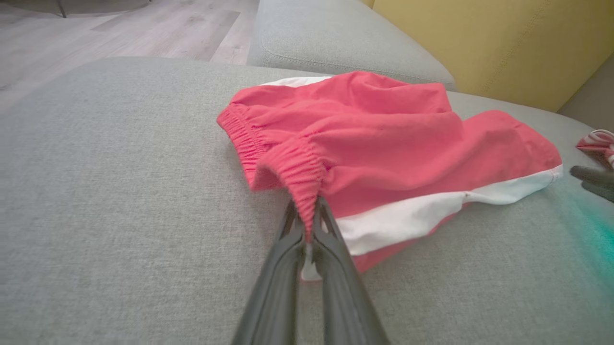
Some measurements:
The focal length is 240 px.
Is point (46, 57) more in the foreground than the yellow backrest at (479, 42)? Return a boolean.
false
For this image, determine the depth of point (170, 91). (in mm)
Looks like 267 mm.
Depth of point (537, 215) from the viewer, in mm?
Approximately 212 mm.
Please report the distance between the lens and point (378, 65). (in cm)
Estimated at 57.1 cm.
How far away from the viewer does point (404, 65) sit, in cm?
59.3 cm.
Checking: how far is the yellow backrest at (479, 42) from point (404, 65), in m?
approx 0.216 m
